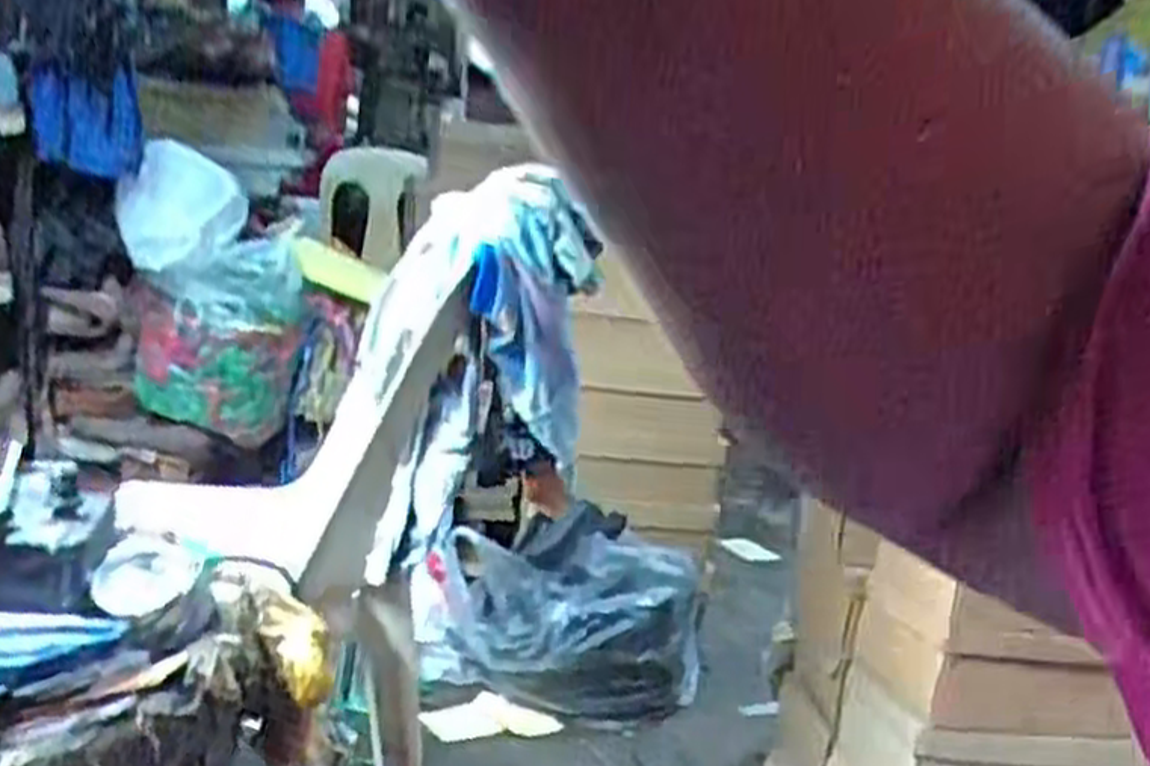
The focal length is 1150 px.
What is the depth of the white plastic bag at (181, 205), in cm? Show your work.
Endpoints: (115, 205), (249, 205)
Real size ≈ 21.1 cm
Size in pixels = 249 - 115 = 134 px
Distance = focal length · real size / size in pixels = 1150 · 21.1 / 134 = 181.1 cm
